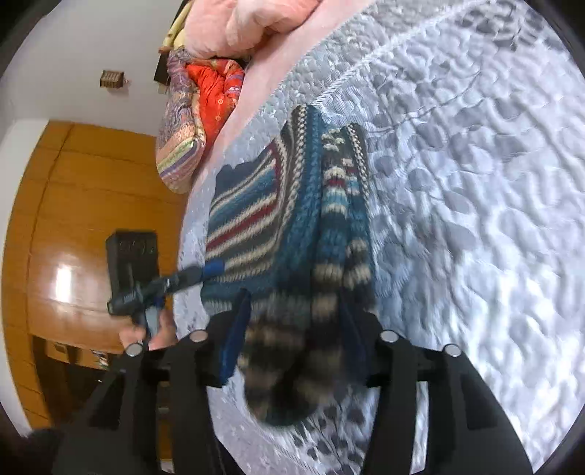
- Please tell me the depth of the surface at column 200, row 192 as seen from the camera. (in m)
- About 0.745 metres
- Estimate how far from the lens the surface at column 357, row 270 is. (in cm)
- About 14.4 centimetres
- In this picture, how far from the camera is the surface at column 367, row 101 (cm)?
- About 17.3 centimetres
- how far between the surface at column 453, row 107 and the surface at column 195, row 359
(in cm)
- About 20.0 centimetres
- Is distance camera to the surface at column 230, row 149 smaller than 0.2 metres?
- No
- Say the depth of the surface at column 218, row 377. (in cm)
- About 6.1 centimetres
